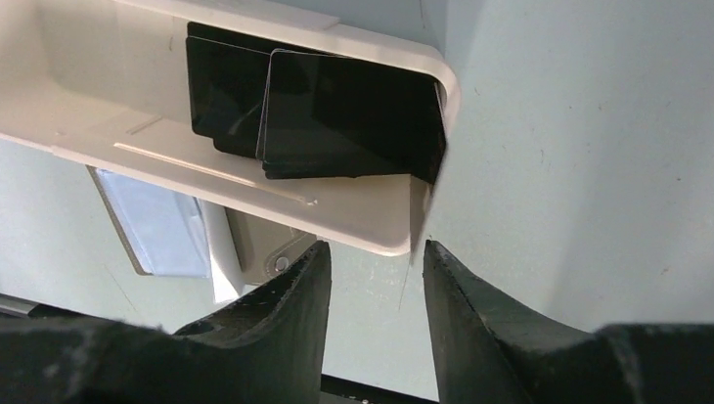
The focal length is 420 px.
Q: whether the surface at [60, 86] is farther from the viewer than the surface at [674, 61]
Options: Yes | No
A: Yes
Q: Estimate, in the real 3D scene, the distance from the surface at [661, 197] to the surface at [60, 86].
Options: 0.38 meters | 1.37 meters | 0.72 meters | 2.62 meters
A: 0.38 meters
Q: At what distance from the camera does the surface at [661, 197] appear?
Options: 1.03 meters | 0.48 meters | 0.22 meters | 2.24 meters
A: 0.22 meters
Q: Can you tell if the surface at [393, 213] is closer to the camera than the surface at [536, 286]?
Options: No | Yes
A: Yes
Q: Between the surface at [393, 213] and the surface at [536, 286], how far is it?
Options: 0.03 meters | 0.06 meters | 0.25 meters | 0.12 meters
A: 0.12 meters
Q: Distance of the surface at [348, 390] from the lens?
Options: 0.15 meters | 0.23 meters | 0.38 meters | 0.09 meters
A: 0.38 meters
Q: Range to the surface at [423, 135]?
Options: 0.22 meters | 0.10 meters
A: 0.22 meters
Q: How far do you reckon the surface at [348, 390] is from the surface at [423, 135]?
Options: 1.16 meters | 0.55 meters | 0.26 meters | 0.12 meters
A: 0.26 meters
